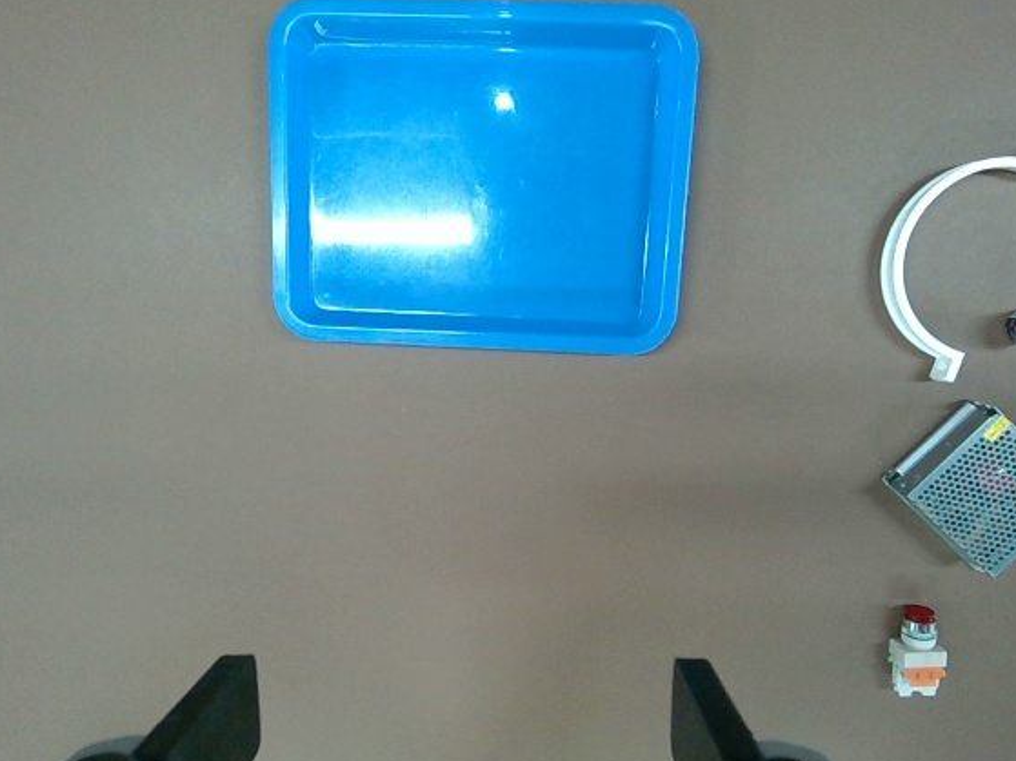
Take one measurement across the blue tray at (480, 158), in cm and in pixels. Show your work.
True size ≈ 33.3 cm
Opposite edges: (273, 170), (687, 180)
Size in the image = √((687 − 273)² + (180 − 170)²) = 414 px
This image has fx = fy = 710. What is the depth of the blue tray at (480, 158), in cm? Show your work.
Depth = focal length × true size / size in the image = 710 × 33.3 / 414 = 57.1 cm
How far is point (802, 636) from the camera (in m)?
0.654
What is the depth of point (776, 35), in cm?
55.3
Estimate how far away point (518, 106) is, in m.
0.571
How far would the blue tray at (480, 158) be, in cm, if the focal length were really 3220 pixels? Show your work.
Depth = focal length × true size / size in the image = 3220 × 33.3 / 414 = 259.0 cm
